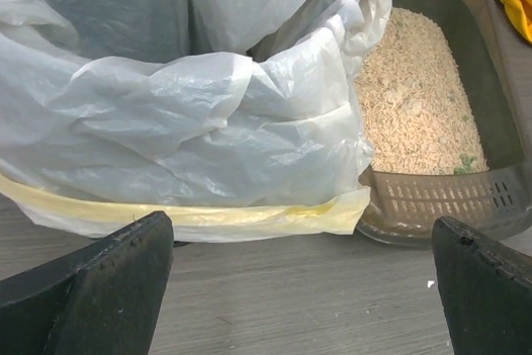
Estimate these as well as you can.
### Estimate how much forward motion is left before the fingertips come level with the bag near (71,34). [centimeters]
16.6

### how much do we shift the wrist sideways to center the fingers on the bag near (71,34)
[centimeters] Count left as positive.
+15.1

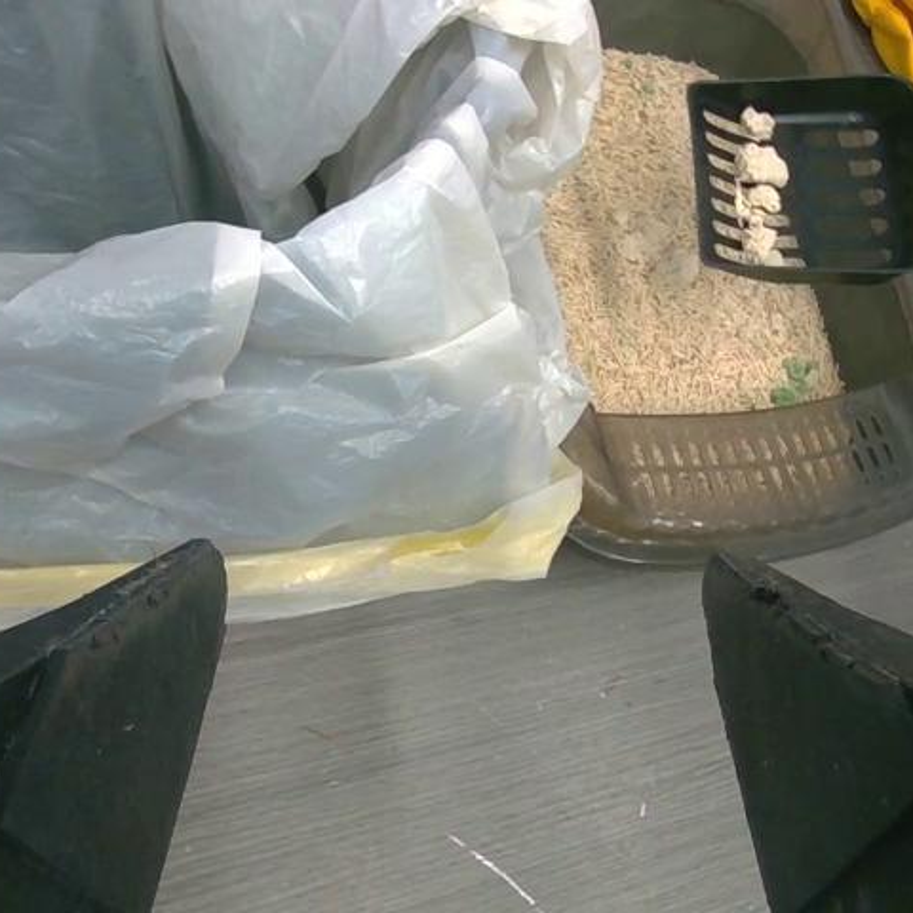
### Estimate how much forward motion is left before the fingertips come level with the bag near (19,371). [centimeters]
2.2

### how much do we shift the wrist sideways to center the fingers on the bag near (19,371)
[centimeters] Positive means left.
+7.7

